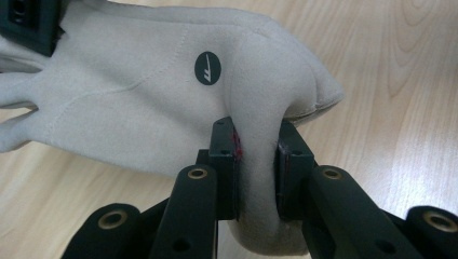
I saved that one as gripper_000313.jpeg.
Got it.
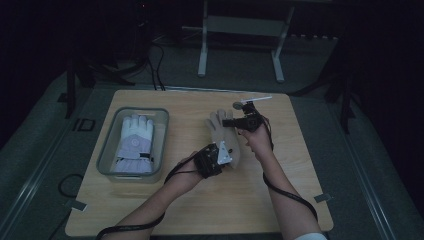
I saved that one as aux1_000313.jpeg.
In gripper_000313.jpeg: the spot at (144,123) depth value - 5.3 inches.
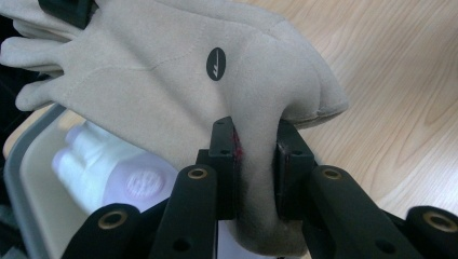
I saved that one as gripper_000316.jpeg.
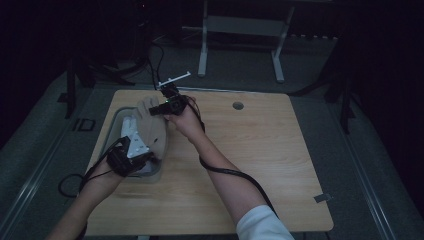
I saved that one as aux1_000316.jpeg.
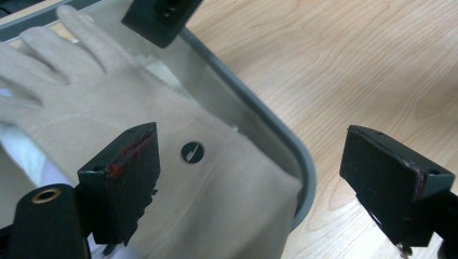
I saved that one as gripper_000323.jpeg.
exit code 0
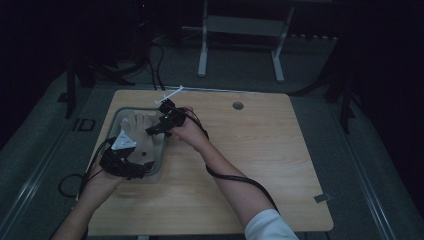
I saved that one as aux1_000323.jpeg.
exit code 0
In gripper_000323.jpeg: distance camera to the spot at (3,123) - 5.6 inches.
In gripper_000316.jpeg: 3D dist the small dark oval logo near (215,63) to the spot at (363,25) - 9.8 inches.
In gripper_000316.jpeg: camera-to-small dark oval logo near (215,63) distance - 4.7 inches.
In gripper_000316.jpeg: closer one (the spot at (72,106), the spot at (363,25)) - The spot at (72,106).
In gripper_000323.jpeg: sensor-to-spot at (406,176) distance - 2.7 inches.
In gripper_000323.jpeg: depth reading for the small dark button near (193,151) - 5.5 inches.
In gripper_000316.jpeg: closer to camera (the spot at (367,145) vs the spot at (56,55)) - The spot at (56,55).
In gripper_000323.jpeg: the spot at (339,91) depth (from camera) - 10.8 inches.
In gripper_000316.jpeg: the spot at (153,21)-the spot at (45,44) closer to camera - The spot at (153,21).
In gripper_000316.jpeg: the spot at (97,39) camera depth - 5.4 inches.
